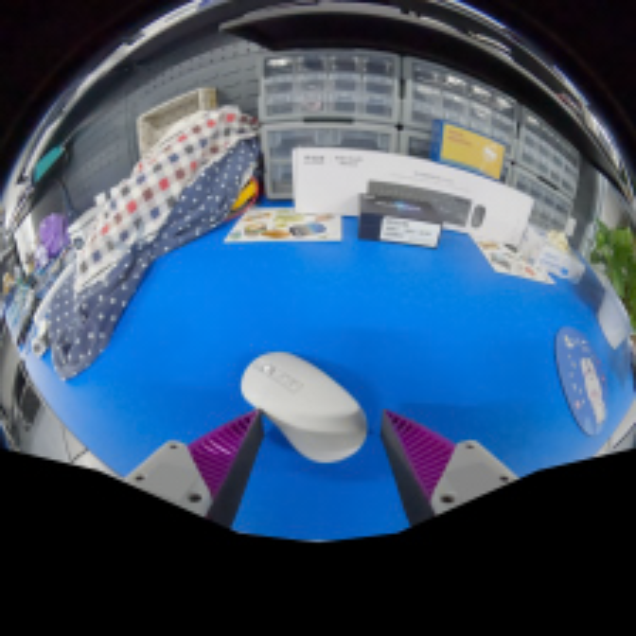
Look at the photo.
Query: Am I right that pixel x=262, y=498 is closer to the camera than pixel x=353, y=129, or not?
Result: yep
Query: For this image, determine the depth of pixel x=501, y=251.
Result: approximately 0.406 metres
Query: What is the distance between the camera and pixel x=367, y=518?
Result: approximately 0.139 metres
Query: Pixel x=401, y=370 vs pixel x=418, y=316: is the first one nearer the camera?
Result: yep
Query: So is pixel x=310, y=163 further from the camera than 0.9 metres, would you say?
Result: nope
